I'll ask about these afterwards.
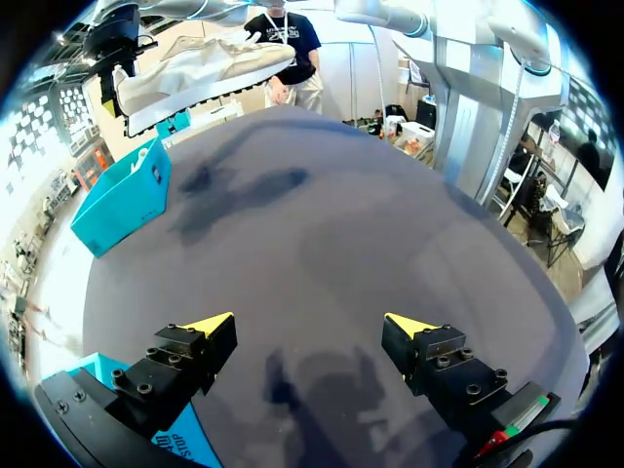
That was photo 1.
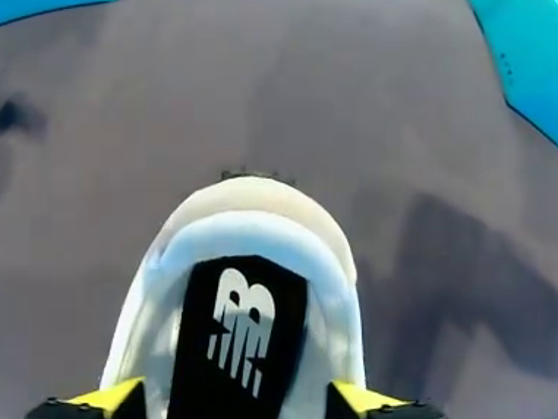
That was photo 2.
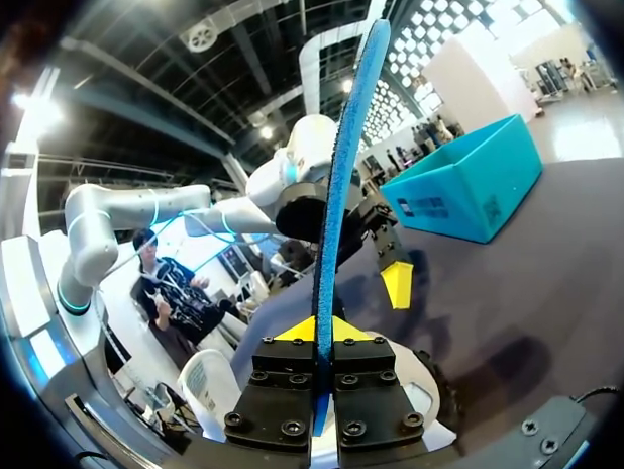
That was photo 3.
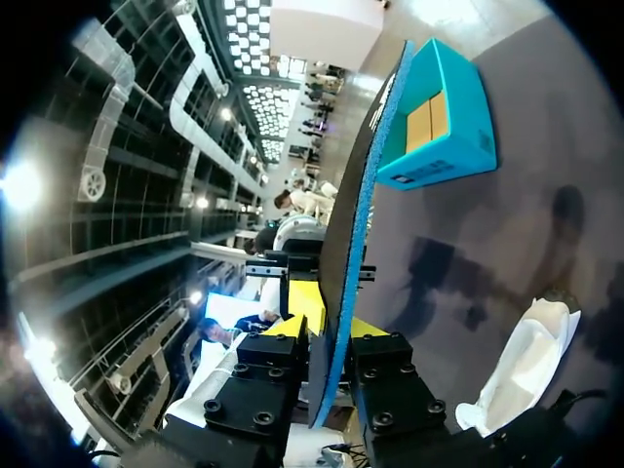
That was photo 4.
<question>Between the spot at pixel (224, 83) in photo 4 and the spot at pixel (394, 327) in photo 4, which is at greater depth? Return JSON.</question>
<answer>{"answer": "spot at pixel (224, 83) in photo 4"}</answer>
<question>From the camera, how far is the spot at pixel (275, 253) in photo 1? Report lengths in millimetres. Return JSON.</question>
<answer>{"answer_mm": 319}</answer>
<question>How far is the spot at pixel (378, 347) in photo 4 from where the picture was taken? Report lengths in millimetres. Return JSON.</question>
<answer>{"answer_mm": 73}</answer>
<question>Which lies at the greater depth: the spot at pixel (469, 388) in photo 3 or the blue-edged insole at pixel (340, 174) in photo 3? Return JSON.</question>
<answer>{"answer": "spot at pixel (469, 388) in photo 3"}</answer>
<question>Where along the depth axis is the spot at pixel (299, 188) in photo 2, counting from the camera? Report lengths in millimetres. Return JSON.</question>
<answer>{"answer_mm": 198}</answer>
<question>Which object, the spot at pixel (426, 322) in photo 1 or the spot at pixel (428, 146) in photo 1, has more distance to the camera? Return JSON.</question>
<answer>{"answer": "spot at pixel (428, 146) in photo 1"}</answer>
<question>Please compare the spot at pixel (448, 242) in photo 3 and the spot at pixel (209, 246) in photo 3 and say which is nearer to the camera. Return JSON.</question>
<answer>{"answer": "spot at pixel (448, 242) in photo 3"}</answer>
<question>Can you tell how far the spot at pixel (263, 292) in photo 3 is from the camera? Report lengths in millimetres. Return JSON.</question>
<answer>{"answer_mm": 3775}</answer>
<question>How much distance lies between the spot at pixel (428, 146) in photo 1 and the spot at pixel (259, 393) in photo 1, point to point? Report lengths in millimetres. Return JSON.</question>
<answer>{"answer_mm": 2406}</answer>
